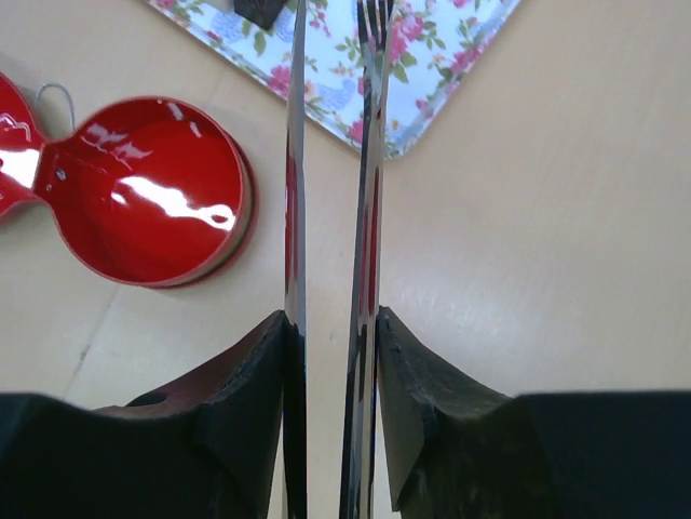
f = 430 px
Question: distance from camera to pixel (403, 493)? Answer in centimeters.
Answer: 8.1cm

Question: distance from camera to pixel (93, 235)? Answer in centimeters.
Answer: 25.8cm

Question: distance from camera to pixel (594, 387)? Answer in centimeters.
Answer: 27.2cm

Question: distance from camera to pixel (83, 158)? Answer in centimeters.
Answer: 25.5cm

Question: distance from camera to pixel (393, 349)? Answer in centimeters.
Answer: 10.3cm

